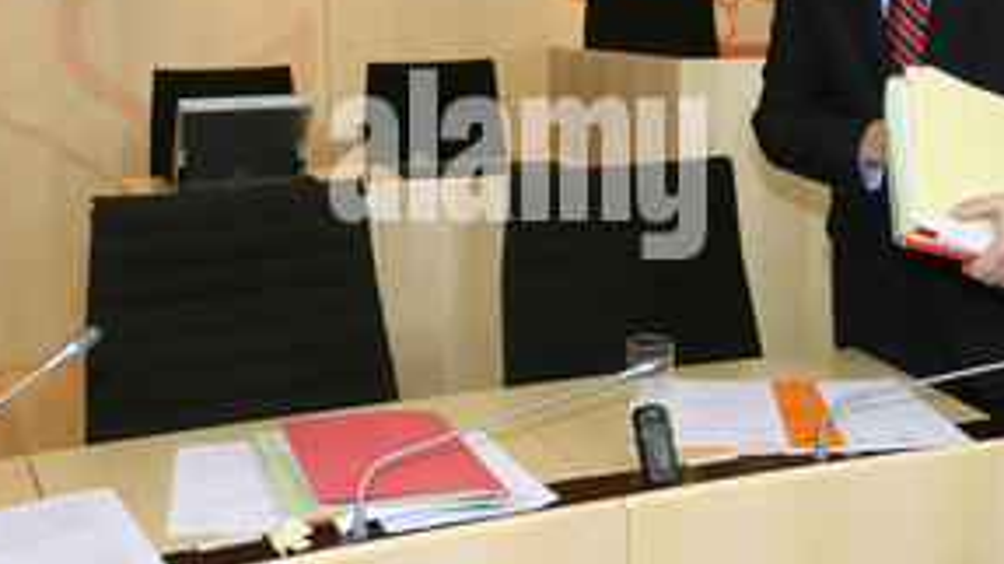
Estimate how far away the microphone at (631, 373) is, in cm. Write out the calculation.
Edges: (356, 484), (671, 368)
Physical size across the view ≈ 37.6 cm
Size in pixels = sqrt((671 - 356)^2 + (484 - 368)^2) = 336 px
Focal length ≈ 1330 px
Distance from the camera = focal length * physical size / size in pixels = 1330 * 37.6 / 336 = 148.8 cm
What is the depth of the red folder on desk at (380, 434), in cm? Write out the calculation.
Edges: (280, 425), (503, 488)
Physical size across the view ≈ 29.6 cm
Size in pixels = sqrt((503 - 280)^2 + (488 - 425)^2) = 232 px
Distance from the camera = focal length * physical size / size in pixels = 1330 * 29.6 / 232 = 169.7 cm
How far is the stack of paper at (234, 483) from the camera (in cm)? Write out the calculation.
Edges: (166, 516), (288, 516)
Physical size across the view ≈ 15.3 cm
Size in pixels = 288 - 166 = 122 px
Distance from the camera = focal length * physical size / size in pixels = 1330 * 15.3 / 122 = 166.8 cm
